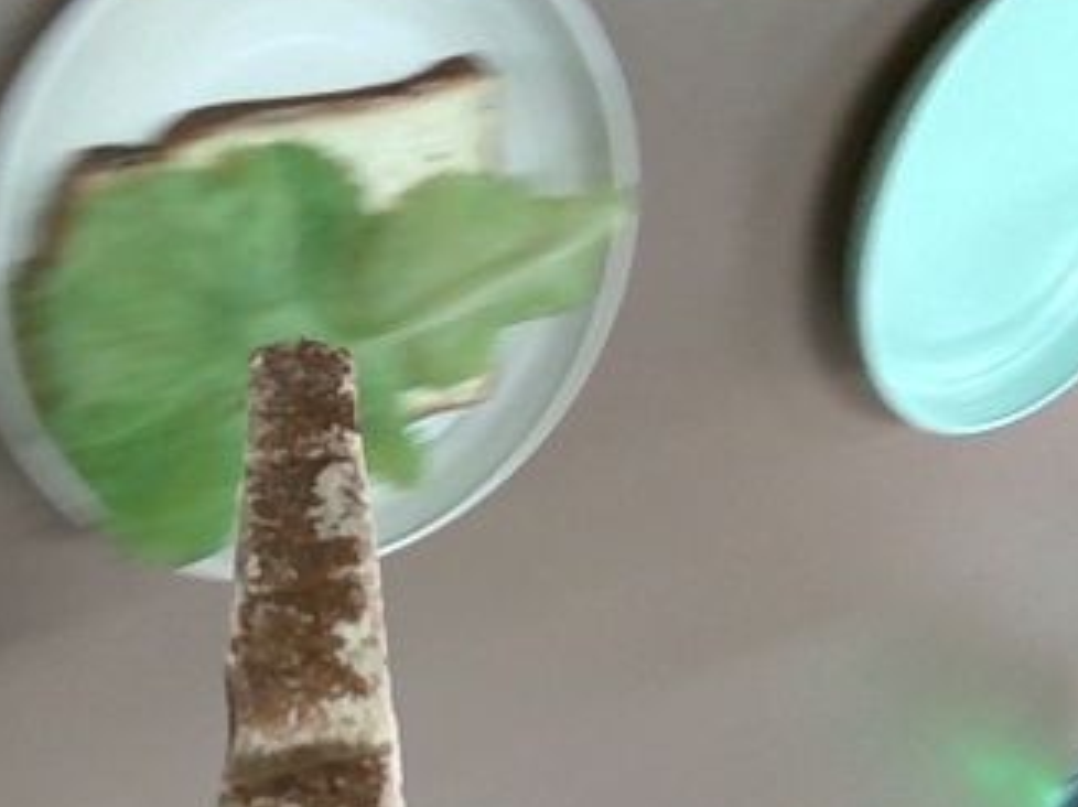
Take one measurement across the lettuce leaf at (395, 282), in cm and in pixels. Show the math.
True span ~ 18.7 cm
Edges: (42, 412), (626, 198)
Span in pixels = sqrt((626 - 42)**2 + (412 - 198)**2) = 622 px
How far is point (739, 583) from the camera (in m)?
0.560
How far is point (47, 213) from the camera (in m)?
0.328
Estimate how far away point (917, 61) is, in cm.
46.4
